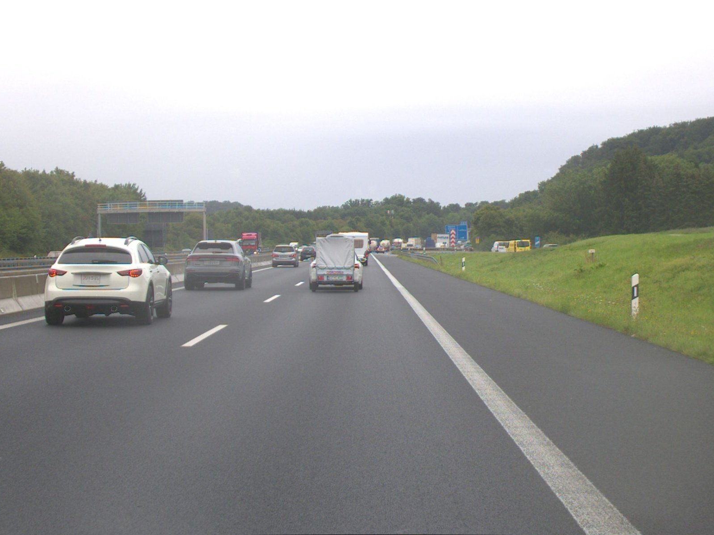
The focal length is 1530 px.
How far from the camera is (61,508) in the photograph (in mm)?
8768

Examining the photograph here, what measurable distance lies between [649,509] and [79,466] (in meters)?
3.91

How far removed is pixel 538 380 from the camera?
17.3 metres

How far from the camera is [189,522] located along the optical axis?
838 cm

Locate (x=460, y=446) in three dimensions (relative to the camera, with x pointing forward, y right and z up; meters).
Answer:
(11.65, 0.79, -1.35)

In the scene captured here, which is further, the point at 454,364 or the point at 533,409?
the point at 454,364

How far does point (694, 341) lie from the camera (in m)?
22.9

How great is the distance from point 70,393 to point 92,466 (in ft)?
16.8

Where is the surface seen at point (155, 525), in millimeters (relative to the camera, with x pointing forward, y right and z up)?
(8297, -1089, -1391)

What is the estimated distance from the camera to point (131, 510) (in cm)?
881

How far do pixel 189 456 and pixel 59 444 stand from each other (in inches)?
46.0

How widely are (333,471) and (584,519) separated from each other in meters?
2.23

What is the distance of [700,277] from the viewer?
137 ft

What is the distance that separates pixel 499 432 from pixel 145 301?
15.7 m

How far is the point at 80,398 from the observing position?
15.1m

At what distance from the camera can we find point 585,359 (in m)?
20.3

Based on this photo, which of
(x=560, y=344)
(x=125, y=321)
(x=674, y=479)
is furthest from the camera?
(x=125, y=321)

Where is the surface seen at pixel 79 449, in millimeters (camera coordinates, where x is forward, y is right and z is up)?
(11342, -2058, -1342)

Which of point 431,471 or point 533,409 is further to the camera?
point 533,409

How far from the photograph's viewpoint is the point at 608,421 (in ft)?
43.9

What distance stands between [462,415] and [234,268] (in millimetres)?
37492

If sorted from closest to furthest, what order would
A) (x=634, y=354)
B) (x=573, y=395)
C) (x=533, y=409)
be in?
(x=533, y=409), (x=573, y=395), (x=634, y=354)

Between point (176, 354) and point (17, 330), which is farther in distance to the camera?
point (17, 330)
